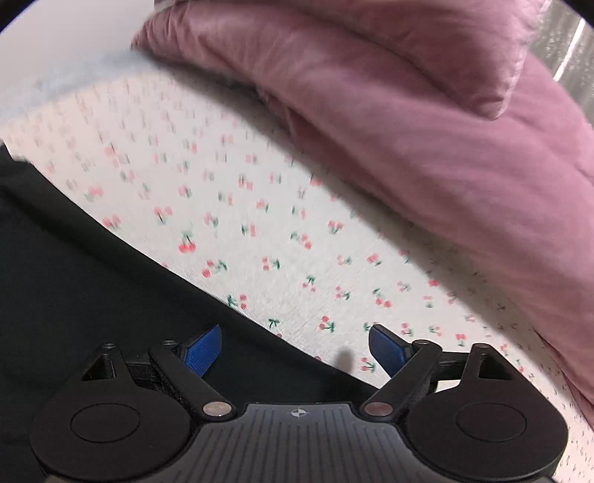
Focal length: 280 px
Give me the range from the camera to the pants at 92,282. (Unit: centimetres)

12.7 centimeters.

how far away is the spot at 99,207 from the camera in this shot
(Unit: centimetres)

15.5 centimeters.

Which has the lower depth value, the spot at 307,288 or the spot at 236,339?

The spot at 236,339.

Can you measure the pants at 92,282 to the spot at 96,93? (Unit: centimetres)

29.7 centimeters.

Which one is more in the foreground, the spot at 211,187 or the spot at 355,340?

The spot at 355,340.

